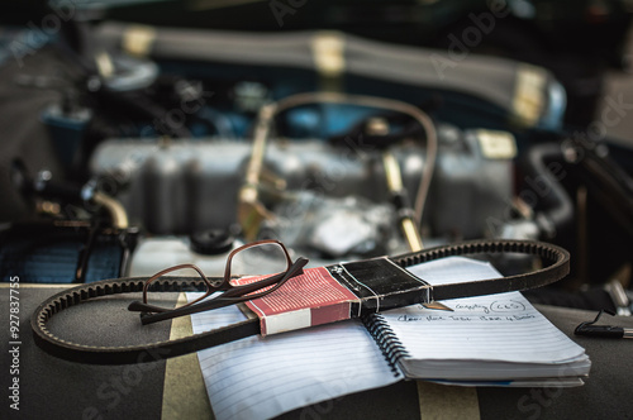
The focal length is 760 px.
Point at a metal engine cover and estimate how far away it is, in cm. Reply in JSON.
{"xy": [303, 163], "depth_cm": 106.8}
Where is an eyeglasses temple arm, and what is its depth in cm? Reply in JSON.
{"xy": [223, 297], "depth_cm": 56.2}
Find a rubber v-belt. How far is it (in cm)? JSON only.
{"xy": [251, 328], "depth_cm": 53.5}
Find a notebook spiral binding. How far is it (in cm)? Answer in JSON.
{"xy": [385, 340], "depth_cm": 53.7}
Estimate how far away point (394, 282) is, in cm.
57.3
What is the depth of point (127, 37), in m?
1.477
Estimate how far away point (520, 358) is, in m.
0.519
